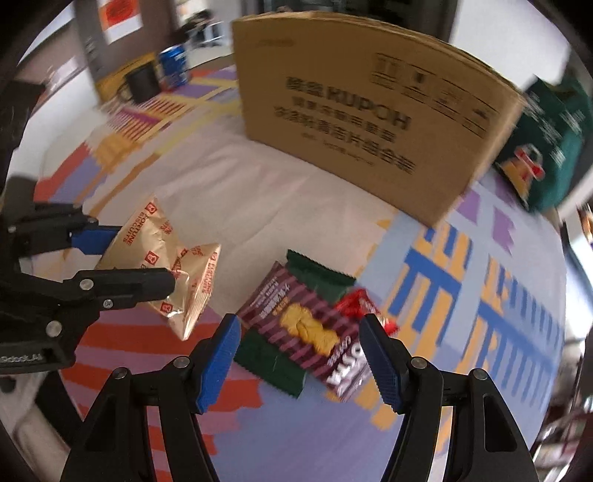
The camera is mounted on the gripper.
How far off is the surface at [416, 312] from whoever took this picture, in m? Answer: 0.155 m
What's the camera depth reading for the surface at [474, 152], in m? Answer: 0.104 m
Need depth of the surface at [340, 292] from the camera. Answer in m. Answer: 0.152 m
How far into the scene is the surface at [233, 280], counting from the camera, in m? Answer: 0.167 m
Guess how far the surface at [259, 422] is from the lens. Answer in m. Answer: 0.121 m
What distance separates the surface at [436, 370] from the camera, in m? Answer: 0.065 m
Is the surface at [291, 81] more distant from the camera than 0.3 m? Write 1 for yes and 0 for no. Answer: 0
